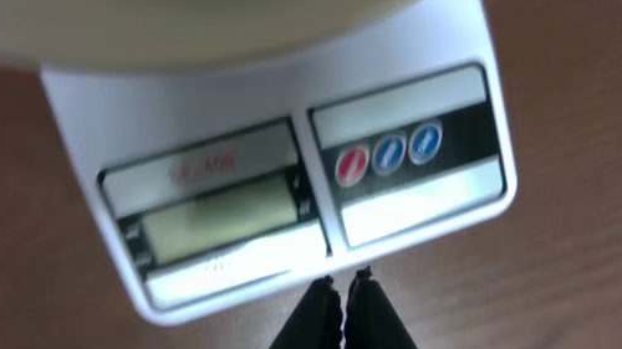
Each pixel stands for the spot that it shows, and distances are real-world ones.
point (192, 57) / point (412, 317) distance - 5.8 inches
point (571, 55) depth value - 6.5 inches
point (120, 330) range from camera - 6.6 inches
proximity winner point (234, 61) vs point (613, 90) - point (234, 61)
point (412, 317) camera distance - 6.8 inches
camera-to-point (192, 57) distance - 2.5 inches
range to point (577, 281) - 6.9 inches
